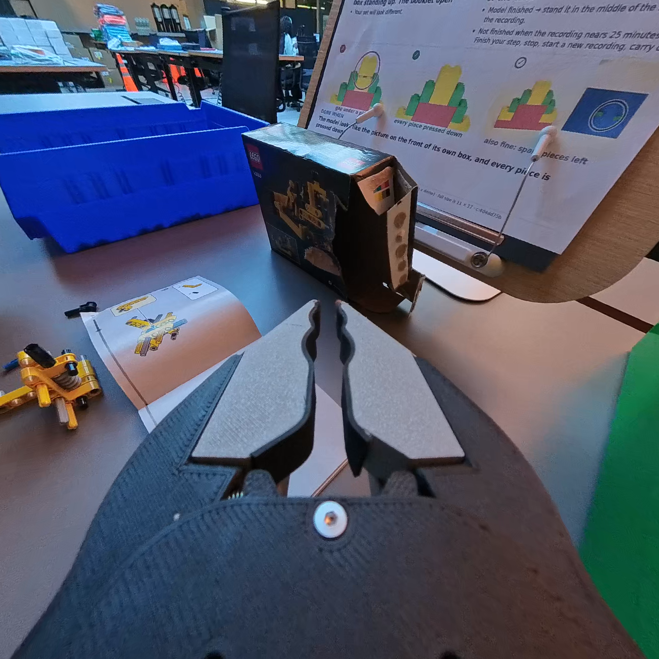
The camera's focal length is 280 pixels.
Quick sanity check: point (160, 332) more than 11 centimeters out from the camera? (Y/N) Y.
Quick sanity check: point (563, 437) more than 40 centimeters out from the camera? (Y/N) N.
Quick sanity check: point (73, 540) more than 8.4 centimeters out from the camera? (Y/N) Y.
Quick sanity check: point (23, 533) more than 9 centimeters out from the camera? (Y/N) Y.
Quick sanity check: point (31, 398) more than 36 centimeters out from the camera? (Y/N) N.
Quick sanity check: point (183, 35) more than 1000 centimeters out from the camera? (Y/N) N.
